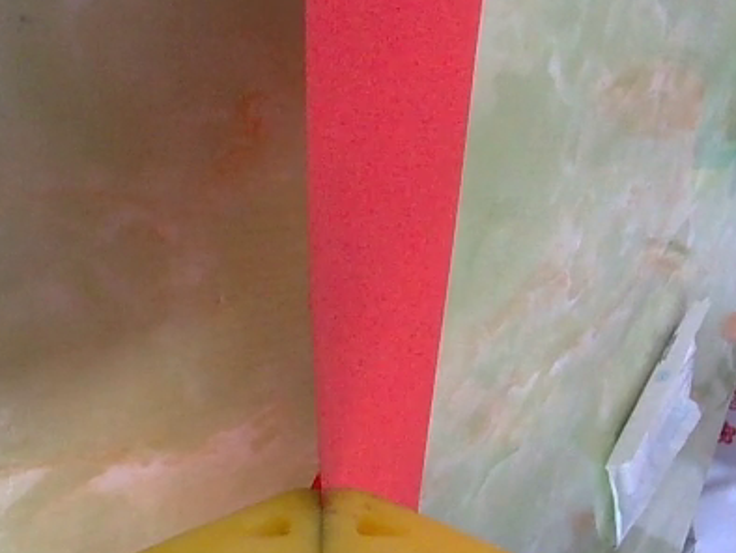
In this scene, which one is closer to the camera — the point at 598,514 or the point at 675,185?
the point at 675,185

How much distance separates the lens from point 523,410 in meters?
0.247

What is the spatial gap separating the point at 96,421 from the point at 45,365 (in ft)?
0.046

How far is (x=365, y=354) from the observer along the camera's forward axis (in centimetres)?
14.9

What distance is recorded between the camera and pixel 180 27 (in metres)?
0.099

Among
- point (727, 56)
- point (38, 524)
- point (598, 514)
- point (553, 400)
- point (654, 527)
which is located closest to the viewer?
point (38, 524)

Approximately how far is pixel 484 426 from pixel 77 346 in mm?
150

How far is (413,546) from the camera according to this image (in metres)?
0.076

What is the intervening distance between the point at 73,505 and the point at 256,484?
0.139 ft

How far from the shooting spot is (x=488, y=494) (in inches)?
9.65

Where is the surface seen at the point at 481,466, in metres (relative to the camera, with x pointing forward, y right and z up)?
(0.232, 0.035, -0.059)

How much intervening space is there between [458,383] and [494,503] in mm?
69

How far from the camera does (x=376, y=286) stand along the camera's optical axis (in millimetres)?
147

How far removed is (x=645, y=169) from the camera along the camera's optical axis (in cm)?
27.2

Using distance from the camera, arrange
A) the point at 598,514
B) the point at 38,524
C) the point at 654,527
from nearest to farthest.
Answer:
1. the point at 38,524
2. the point at 598,514
3. the point at 654,527

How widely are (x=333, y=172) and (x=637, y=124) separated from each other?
163 millimetres

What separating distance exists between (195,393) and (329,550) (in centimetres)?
5.6

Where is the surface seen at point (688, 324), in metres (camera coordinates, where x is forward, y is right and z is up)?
(0.370, 0.156, -0.023)

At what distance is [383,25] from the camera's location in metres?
0.128

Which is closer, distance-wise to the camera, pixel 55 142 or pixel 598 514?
pixel 55 142

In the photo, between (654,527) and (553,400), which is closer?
(553,400)

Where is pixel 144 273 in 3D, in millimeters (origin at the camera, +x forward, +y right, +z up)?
(107, -33, 0)

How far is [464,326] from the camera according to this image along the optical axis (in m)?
0.195
